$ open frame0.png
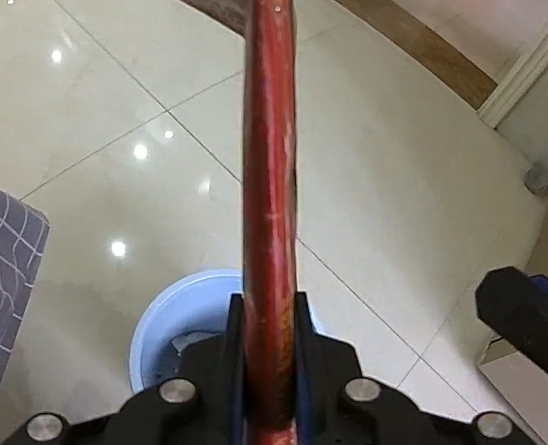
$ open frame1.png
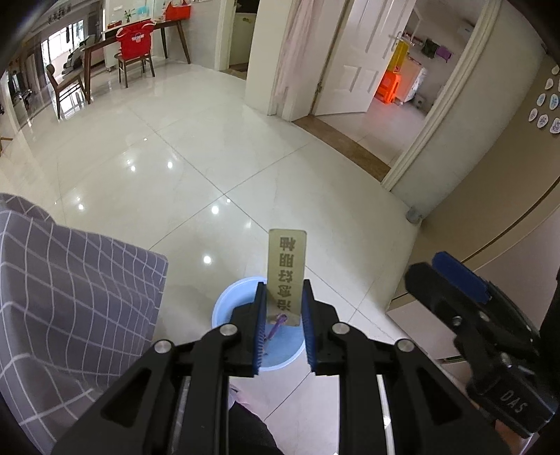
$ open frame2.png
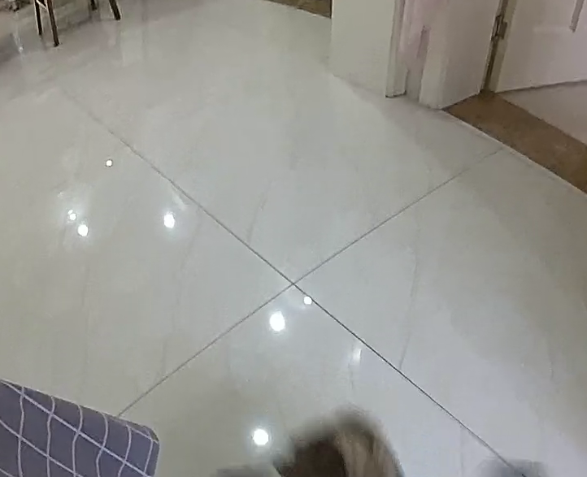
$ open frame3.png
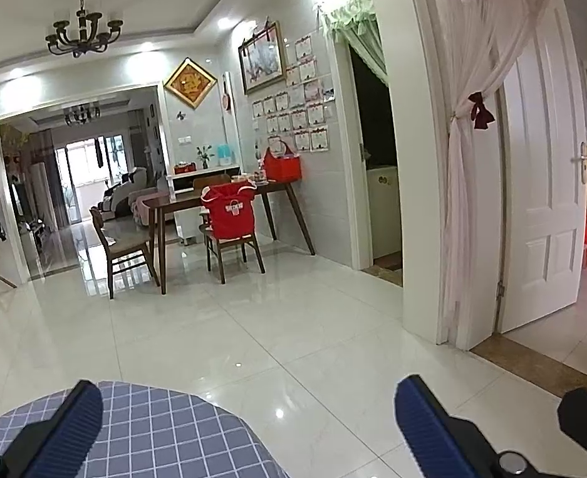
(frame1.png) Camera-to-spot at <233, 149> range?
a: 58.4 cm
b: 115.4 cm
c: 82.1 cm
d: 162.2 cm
b
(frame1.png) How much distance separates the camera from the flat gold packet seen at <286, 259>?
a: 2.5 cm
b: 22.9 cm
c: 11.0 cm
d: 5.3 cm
c
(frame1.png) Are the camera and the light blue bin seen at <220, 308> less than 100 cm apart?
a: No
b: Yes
b
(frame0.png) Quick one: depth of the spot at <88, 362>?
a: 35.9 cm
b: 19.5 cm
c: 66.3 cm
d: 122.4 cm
c
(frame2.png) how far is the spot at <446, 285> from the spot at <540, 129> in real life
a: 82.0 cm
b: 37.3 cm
a
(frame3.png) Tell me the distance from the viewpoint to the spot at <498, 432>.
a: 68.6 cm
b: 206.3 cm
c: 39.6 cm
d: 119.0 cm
d
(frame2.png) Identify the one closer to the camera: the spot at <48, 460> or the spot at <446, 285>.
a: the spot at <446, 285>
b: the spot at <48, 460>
b
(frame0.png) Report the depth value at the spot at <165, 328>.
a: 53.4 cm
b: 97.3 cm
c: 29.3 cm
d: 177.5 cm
a
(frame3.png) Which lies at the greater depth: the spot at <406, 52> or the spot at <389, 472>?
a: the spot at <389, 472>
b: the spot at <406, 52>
b
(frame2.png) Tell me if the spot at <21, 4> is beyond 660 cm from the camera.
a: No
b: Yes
a
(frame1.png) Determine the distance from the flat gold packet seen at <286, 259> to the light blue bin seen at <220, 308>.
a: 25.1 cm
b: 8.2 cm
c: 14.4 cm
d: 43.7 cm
d
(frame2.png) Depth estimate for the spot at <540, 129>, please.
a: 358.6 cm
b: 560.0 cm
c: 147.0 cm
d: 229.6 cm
c
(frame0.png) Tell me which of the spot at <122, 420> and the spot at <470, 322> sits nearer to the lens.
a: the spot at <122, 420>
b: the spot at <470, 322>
a
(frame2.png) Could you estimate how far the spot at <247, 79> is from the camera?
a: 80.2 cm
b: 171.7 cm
b
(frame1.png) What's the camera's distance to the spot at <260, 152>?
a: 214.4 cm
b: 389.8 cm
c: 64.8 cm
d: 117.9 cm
d
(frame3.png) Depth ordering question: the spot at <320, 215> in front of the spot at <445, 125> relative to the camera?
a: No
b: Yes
a
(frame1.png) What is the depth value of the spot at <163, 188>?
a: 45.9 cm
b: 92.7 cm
b
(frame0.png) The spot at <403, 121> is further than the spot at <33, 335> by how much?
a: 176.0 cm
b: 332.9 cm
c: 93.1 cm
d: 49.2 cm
d
